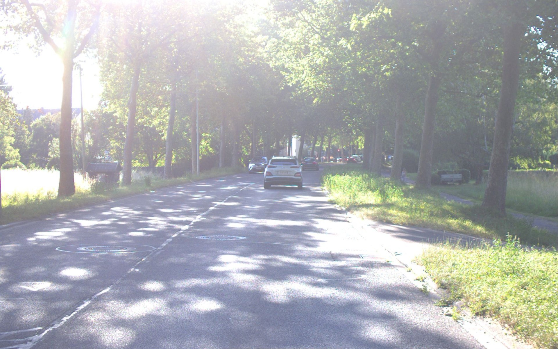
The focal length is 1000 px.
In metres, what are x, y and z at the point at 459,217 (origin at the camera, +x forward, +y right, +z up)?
(24.71, 4.53, -1.14)

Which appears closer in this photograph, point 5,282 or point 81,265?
point 5,282

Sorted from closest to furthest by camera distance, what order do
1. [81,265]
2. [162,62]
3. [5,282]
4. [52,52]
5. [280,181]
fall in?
1. [5,282]
2. [81,265]
3. [52,52]
4. [280,181]
5. [162,62]

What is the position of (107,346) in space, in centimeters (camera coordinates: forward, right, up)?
(807, -137, -141)

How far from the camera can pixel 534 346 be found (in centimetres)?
794

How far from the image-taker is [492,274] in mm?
11376

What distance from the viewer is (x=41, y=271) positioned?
1316cm

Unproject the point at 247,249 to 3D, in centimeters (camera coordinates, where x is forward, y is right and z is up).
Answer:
(1656, -50, -129)

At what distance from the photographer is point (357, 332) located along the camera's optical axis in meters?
8.80

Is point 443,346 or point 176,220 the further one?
point 176,220

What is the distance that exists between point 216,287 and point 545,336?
4.89 meters

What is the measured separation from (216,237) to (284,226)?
319 centimetres

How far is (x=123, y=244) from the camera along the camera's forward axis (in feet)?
56.8

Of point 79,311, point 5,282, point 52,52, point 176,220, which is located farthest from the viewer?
point 52,52

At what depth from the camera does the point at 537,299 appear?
9404 mm

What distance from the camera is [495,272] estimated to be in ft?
38.1

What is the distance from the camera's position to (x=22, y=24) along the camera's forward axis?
1504 inches

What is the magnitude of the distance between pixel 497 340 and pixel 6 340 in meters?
4.14

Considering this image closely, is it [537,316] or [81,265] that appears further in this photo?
[81,265]

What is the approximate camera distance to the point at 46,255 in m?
15.2

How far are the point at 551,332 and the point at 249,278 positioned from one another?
222 inches

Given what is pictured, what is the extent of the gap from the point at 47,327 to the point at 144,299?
6.28 ft

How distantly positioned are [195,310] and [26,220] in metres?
13.5
